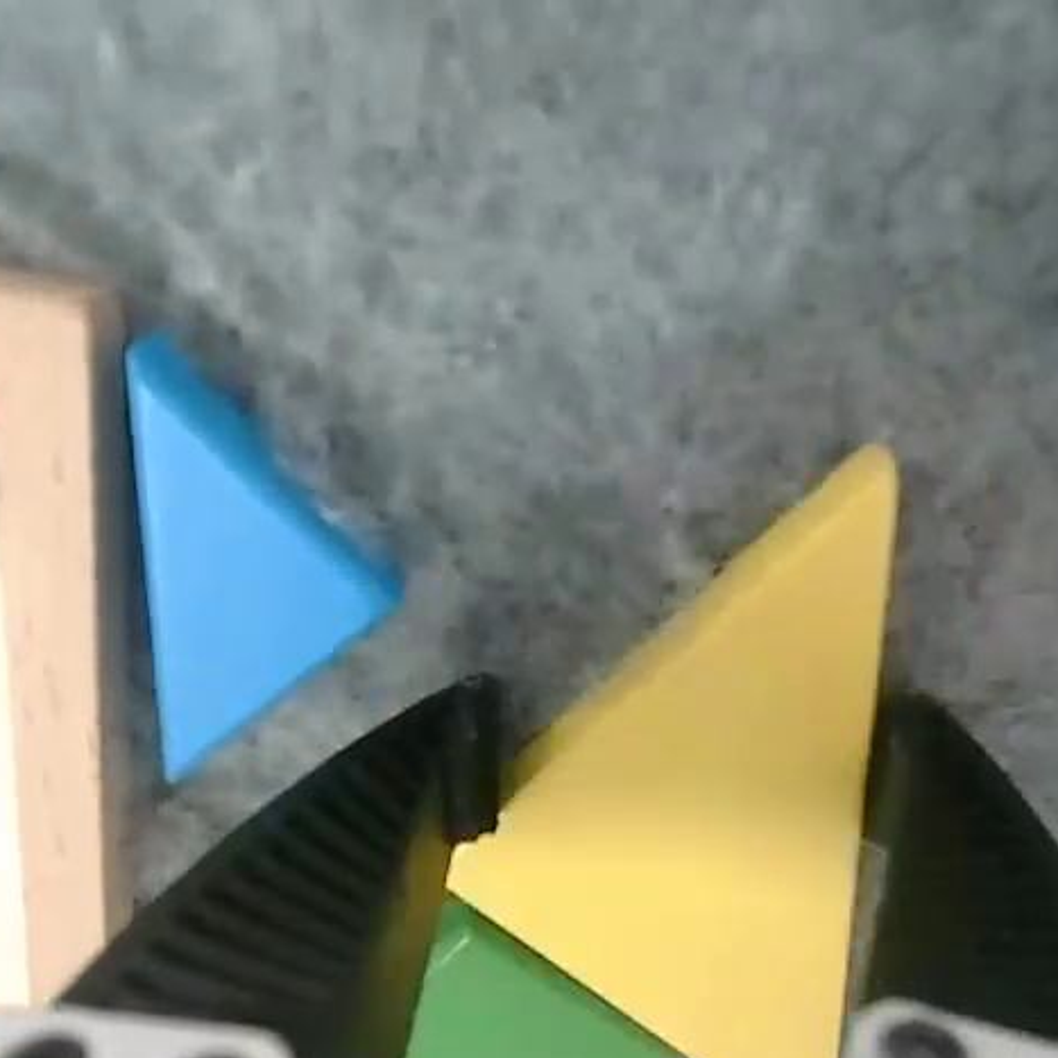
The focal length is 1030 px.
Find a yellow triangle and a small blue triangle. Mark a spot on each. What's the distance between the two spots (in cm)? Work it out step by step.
Yellow triangle: pixel (721, 841), depth: about 11.7 cm
Small blue triangle: pixel (236, 556), depth: about 9.9 cm
Difference in the image plane: about 6.0 cm
Depth difference = 11.7 - 9.9 = 1.8 cm
Straight-line distance = sqrt(difference in the image plane^2 + depth difference^2) = sqrt(6.0^2 + 1.8^2) = 6.3 cm
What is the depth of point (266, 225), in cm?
9.6
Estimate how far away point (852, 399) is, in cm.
10.2
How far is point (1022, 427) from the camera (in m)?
0.103
